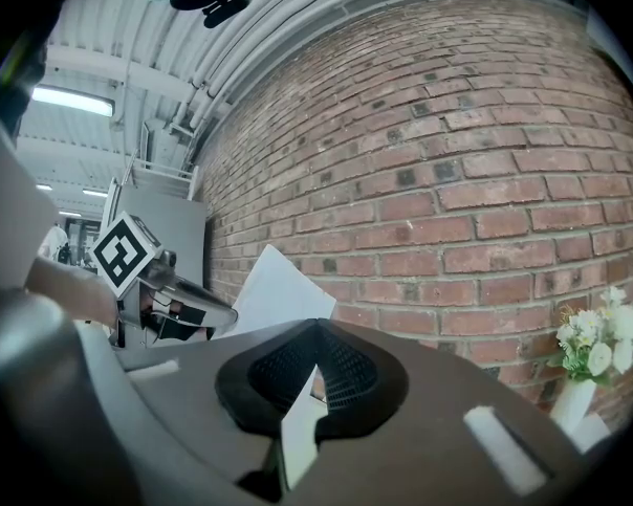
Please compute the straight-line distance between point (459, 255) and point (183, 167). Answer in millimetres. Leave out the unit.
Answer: 2971
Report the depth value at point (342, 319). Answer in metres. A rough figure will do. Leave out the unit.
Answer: 0.36
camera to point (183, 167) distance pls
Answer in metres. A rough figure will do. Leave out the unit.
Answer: 1.76
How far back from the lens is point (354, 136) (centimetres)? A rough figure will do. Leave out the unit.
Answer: 36
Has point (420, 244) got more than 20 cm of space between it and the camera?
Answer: yes
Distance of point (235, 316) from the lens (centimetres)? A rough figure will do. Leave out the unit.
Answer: 20
